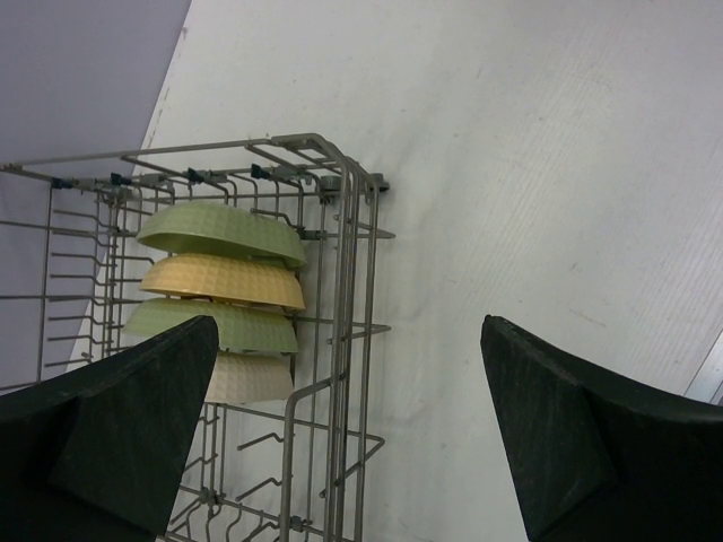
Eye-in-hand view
Does the right half of the photo contain less or more of the green plate at 194,226 than the left half? Less.
If the photo were mistakenly rotated 180 degrees and then flipped left-to-right, which side of centre would the rack at 252,463 be on, right or left? Left.
If the camera pans right, will the green plate at 194,226 drift toward the middle of the frame? No.
